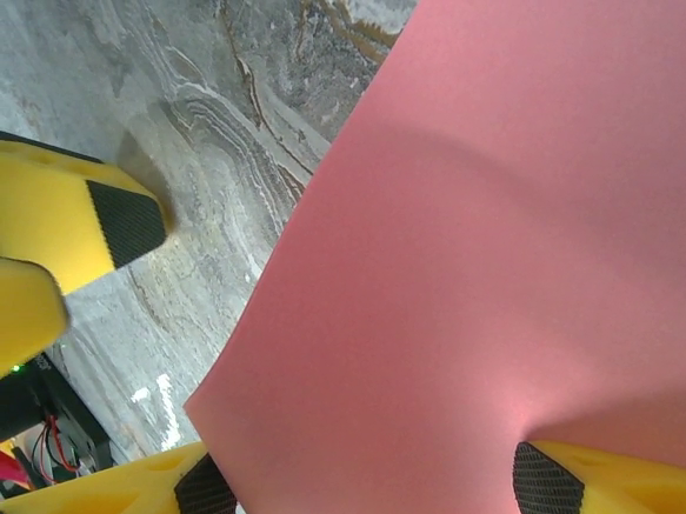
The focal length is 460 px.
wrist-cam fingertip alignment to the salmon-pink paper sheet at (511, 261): right 22 millimeters, up 42 millimeters
